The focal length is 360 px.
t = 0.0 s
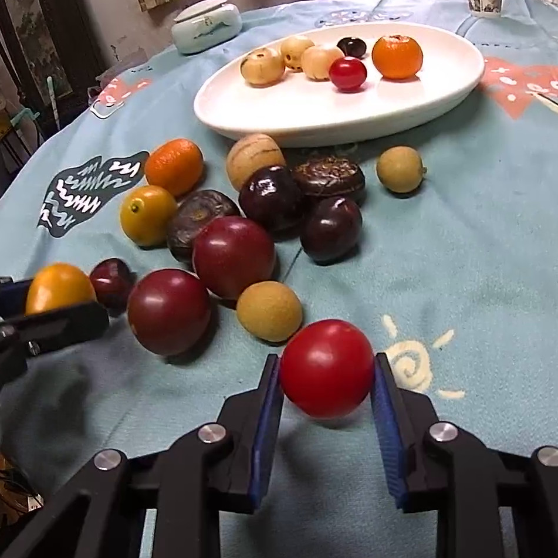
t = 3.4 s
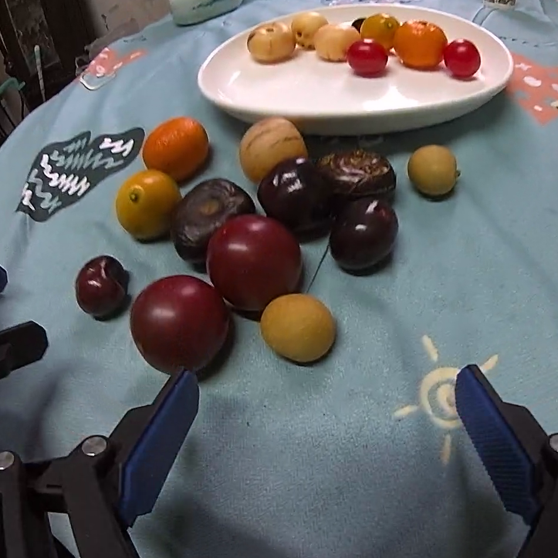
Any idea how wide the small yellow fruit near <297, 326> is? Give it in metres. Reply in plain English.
The width of the small yellow fruit near <297, 326> is 0.029 meters.
